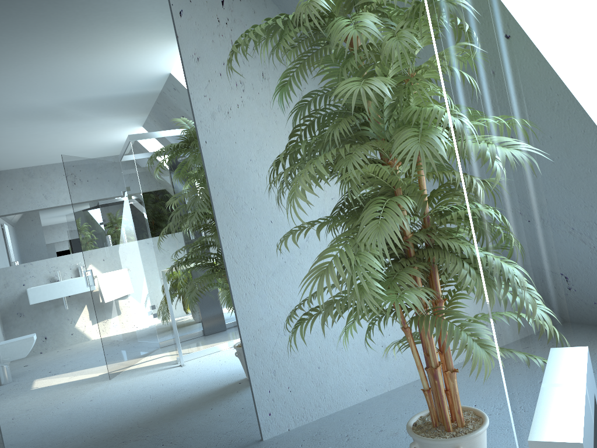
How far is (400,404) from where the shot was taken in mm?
2714

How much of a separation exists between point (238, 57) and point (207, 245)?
100cm

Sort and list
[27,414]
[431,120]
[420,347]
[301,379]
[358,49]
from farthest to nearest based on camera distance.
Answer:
[420,347]
[301,379]
[27,414]
[358,49]
[431,120]

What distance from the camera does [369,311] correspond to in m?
1.75

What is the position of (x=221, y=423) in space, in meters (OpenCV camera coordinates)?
(-0.38, 0.99, 2.56)

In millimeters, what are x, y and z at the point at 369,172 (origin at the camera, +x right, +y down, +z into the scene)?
(223, -161, 1614)

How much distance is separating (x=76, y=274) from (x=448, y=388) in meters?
1.66

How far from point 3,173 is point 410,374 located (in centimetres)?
235

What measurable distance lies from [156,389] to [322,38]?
5.72 feet

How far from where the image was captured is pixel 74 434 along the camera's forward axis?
7.52 feet

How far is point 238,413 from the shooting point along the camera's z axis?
2594mm

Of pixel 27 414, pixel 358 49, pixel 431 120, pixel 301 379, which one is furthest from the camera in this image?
pixel 301 379

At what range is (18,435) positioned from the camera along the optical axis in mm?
2205

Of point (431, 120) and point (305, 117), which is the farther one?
point (305, 117)

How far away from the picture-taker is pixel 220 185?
2.63 metres

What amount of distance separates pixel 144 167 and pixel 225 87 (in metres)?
0.60

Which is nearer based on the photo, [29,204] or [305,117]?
[305,117]

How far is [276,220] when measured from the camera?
108 inches

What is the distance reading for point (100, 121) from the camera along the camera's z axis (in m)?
2.43

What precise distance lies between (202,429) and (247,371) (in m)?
0.34

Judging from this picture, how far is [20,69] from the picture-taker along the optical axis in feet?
7.58

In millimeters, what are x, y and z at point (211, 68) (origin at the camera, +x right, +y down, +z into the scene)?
(-448, -798, 2656)
